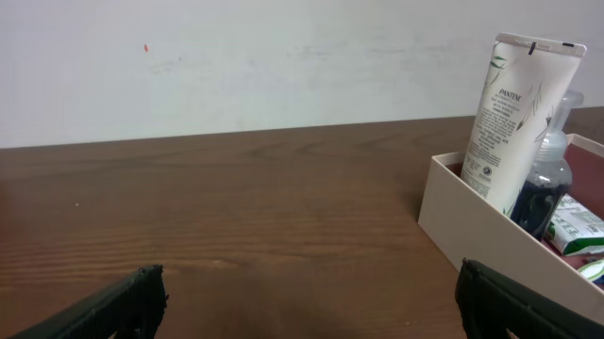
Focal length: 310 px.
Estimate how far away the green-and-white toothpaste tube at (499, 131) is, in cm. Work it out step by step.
Real size: about 12.5 cm
Endpoints: (473, 188), (543, 39)
Size in the image = sqrt((543 - 473)^2 + (188 - 39)^2) = 165 px
Distance = focal length * real size / size in the image = 310 * 12.5 / 165 = 23.5 cm
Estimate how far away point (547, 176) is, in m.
0.266
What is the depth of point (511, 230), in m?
0.227
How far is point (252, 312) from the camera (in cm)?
27.2
